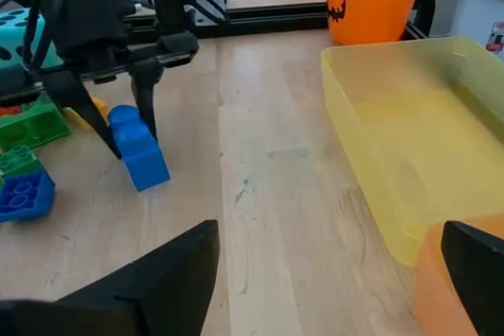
<question>Is a small leftward camera yaw a good way to centre the blue brick @ <25, 200>?</question>
<answer>Yes.</answer>
<question>If one arm comes in from the left edge of the photo and another from the right, which arm is farther from the blue brick @ <25, 200>, right or left?</question>
<answer>Right.</answer>
